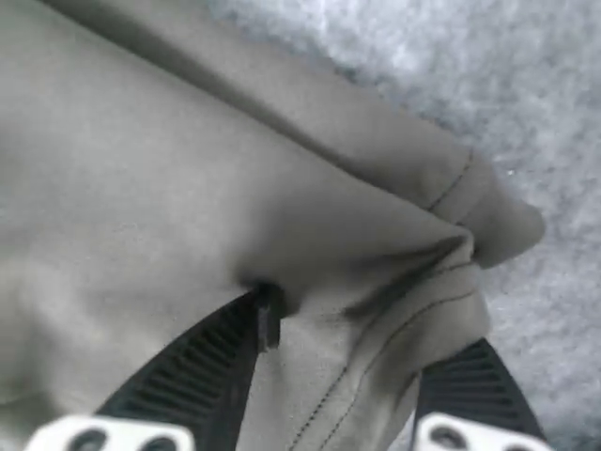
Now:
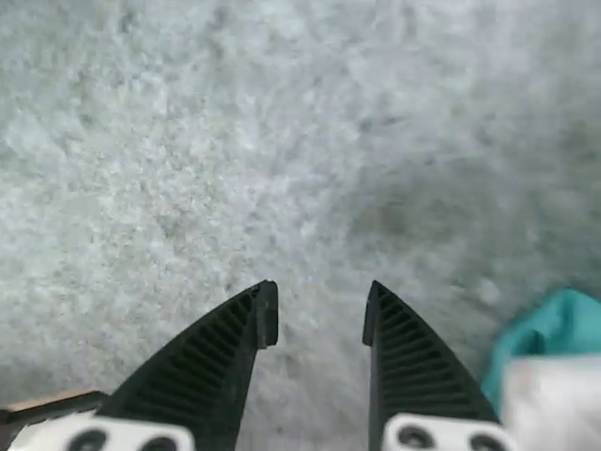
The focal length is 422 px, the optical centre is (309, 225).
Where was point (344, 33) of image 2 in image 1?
hidden
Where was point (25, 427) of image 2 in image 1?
out of view
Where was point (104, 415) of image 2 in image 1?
on the gripper
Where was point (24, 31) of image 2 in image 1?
out of view
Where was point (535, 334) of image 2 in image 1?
out of view
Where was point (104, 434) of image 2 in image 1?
on the gripper
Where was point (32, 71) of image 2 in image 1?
out of view
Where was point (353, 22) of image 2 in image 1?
hidden
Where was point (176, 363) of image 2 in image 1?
on the gripper
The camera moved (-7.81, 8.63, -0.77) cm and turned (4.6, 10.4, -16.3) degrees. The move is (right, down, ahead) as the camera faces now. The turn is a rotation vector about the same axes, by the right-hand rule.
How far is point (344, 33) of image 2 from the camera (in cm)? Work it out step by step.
Same point in image 1: hidden, so can't triangulate
Depth by eye ~ 12.4 cm
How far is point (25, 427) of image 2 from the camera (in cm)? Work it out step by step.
Same point in image 1: out of view, so can't triangulate
Depth by eye ~ 20.5 cm
